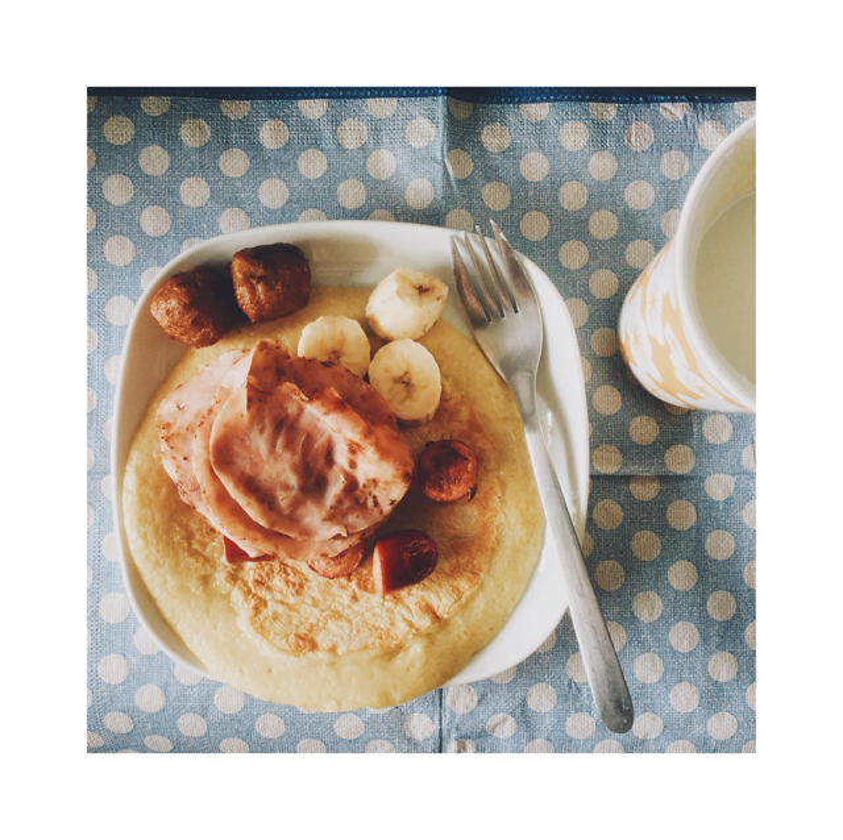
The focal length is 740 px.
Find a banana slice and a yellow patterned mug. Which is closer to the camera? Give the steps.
Banana slice: pixel (407, 381), depth: about 25.8 cm
Yellow patterned mug: pixel (702, 294), depth: about 23.1 cm
Compare the depths: 23.1 < 25.8
Answer: yellow patterned mug
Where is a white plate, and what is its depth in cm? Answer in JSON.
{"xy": [368, 269], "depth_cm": 27.6}
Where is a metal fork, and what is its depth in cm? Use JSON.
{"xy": [518, 367], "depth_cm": 26.9}
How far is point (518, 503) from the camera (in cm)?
26.9
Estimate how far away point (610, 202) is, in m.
0.289
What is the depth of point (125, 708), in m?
0.289
